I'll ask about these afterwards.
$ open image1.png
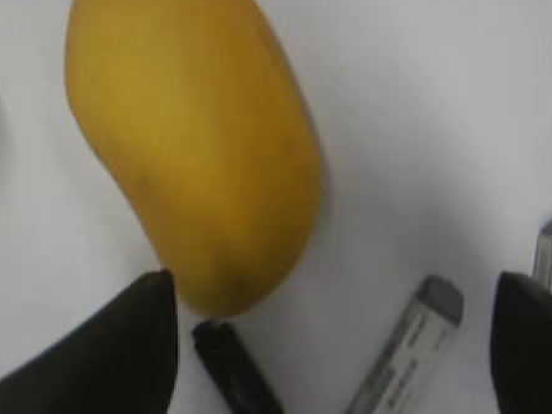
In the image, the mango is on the left.
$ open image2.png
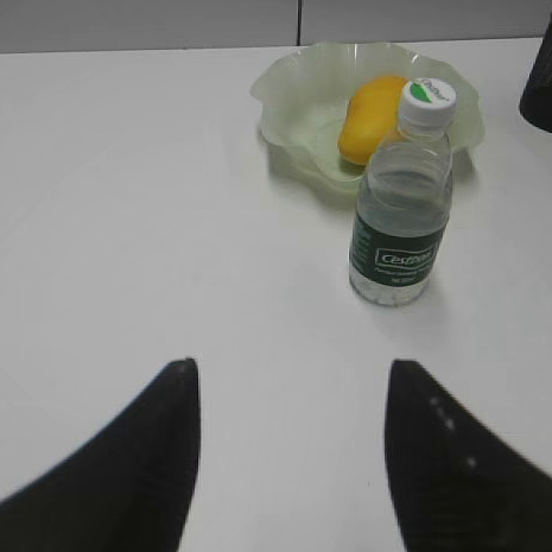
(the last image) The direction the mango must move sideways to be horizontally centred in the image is left.
